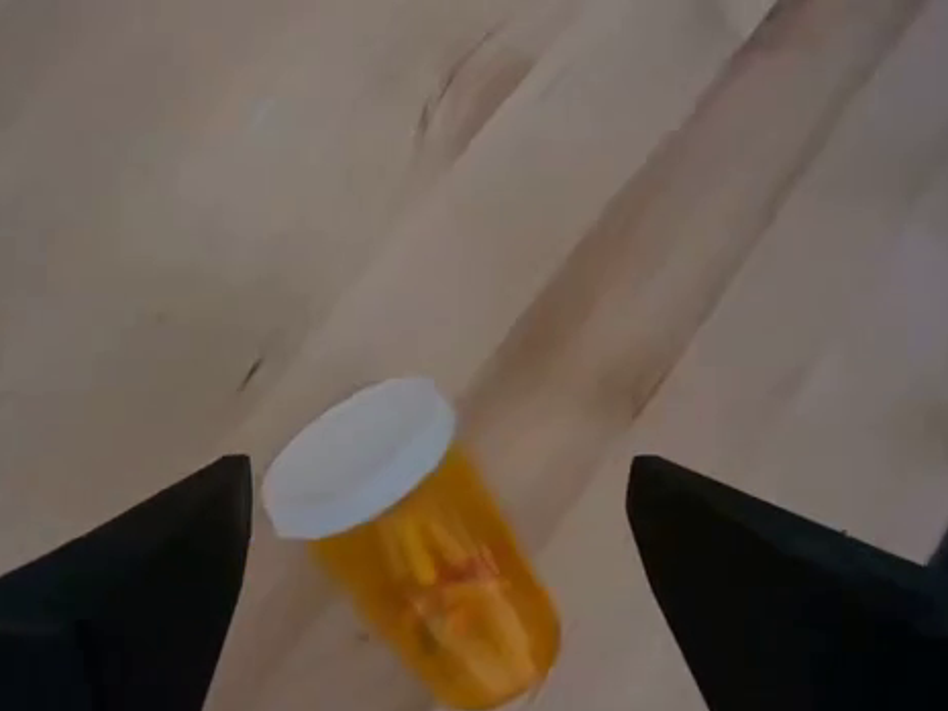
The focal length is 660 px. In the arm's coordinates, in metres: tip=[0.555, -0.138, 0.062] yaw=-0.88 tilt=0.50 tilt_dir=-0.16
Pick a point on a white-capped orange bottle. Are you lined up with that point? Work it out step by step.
White-capped orange bottle: at (374, 487)
Where the gripper would land: (410, 473)
Offset right in the picture ≈ -0.008 m
Offset up in the picture ≈ -0.003 m
Picture right, in the arm's axes = (cos(yaw), sin(yaw)) = (cos(-0.88), sin(-0.88)) = (0.637, -0.771)
Picture up, in the arm's axes = (-sin(yaw), cos(yaw)) = (0.771, 0.637)
Move = offset right * picture right + offset up * picture up = -0.008 * (0.637, -0.771) + (-0.003) * (0.771, 0.637) = (-0.007, 0.004) m
Goal = tip + move = (0.555, -0.138) + (-0.007, 0.004) = (0.548, -0.134) m
Length of the move = sqrt((-0.007)^2 + 0.004^2) = 0.008 m
Lined up (within 0.02 m)? 0.008 < 0.02, so yes
